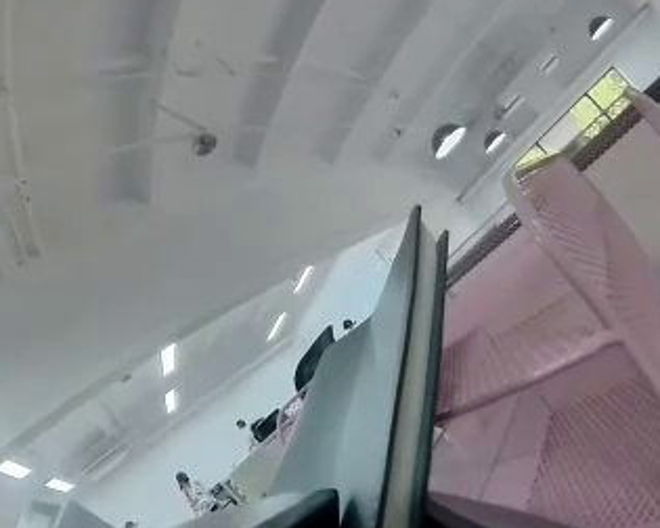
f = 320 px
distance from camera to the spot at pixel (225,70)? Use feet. The camera is 8.4 ft from the spot at pixel (225,70).
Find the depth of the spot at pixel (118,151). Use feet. 7.9 ft.
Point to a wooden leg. I don't see the wooden leg anywhere in the frame.
